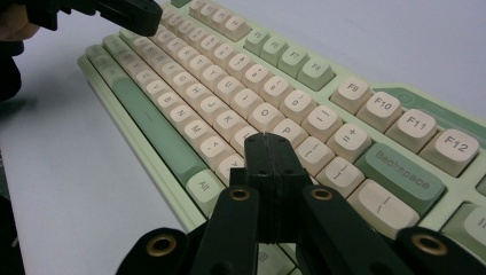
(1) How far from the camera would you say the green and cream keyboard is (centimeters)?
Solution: 17.9
